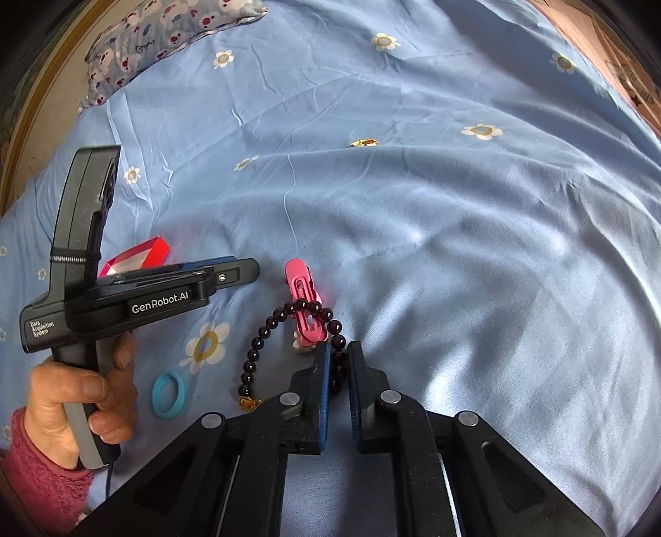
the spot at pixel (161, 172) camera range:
0.415 m
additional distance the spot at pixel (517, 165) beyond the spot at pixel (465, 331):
0.032 m
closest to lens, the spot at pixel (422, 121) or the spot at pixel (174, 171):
The spot at pixel (422, 121)
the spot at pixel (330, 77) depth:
0.330 m
